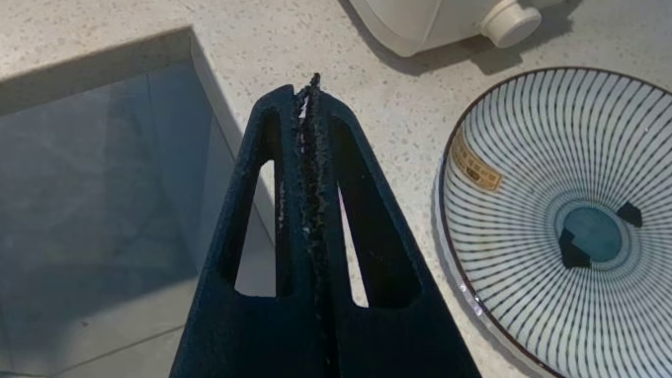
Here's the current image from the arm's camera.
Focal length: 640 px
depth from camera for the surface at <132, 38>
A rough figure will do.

Approximately 37 centimeters.

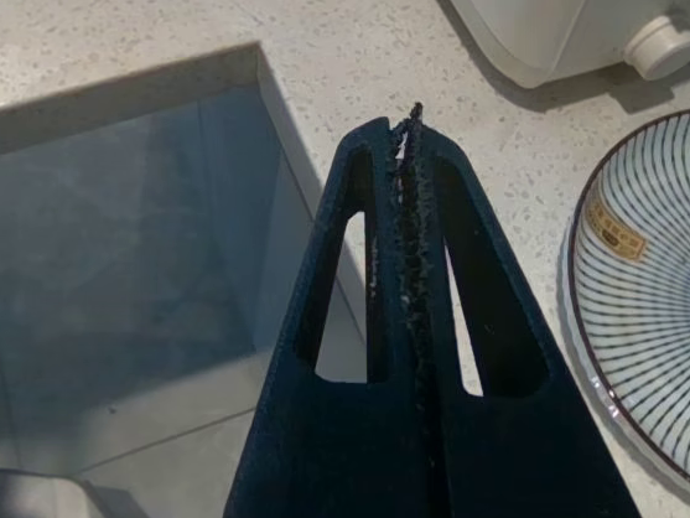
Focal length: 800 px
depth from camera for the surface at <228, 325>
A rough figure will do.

Approximately 120 centimeters.

